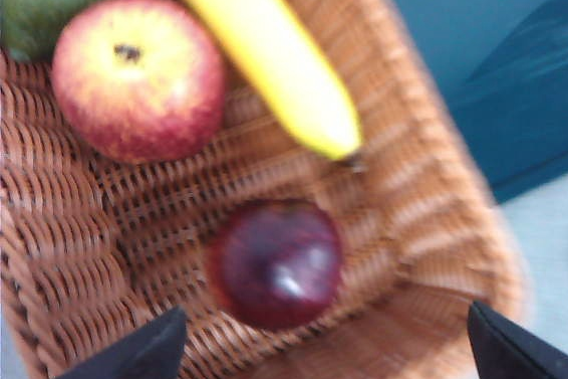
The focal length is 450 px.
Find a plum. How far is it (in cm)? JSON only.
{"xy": [276, 261], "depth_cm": 17.4}
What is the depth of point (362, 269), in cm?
24.6
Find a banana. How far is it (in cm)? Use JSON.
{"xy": [266, 56], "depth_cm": 21.6}
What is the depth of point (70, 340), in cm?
17.7
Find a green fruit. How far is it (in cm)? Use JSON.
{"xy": [55, 0], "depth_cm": 19.7}
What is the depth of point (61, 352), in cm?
17.0
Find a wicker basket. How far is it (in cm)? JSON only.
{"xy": [421, 218], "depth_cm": 22.8}
